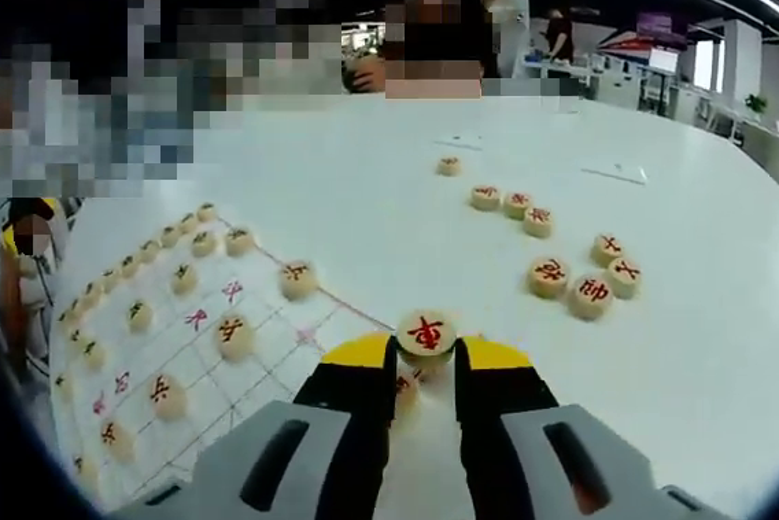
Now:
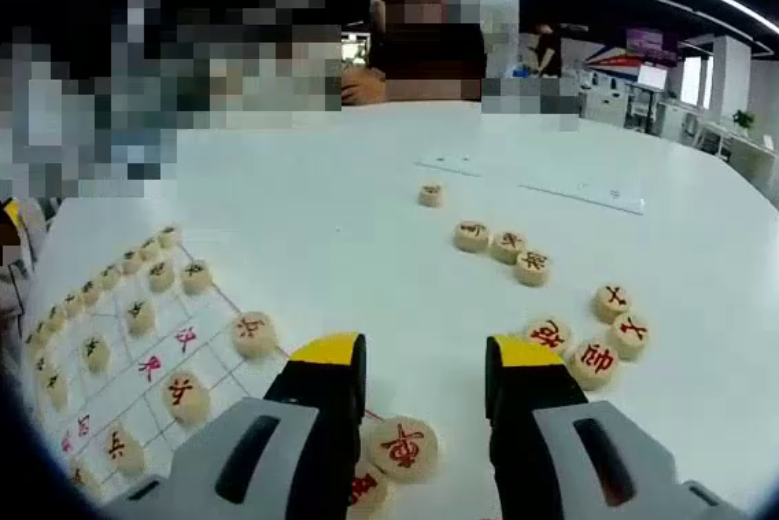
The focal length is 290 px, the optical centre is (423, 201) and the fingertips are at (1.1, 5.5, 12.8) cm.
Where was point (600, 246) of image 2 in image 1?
[600, 206]
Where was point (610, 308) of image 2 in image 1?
[606, 253]
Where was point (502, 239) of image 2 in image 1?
[511, 199]
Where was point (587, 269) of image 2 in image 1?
[588, 222]
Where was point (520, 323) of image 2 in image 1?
[527, 263]
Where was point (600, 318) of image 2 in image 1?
[596, 262]
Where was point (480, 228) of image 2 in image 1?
[492, 190]
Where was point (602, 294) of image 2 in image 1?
[599, 242]
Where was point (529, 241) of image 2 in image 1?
[534, 200]
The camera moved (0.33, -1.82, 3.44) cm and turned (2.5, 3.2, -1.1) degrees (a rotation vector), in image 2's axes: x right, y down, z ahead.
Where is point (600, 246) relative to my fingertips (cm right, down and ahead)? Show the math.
In image 1: (600, 206)
Lens distortion: too large to triangulate
Depth by eye ≈ 20.8 cm
Right of the camera ≈ 14.7 cm
Down from the camera ≈ 3.8 cm
From the fingertips = (right, down, depth) - fingertips = (14.7, 3.8, 20.8) - (1.1, 5.5, 12.8) = (13.6, -1.7, 8.0) cm
Is that point where the fingertips would close? no
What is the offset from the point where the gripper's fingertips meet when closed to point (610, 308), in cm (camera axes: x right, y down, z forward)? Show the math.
In image 1: (606, 253)
Lens distortion: too large to triangulate
Depth by eye ≈ 13.6 cm
Right of the camera ≈ 11.0 cm
Down from the camera ≈ 6.3 cm
From the fingertips = (right, down, depth) - fingertips = (11.0, 6.3, 13.6) - (1.1, 5.5, 12.8) = (9.9, 0.8, 0.8) cm
Is that point where the fingertips would close? no
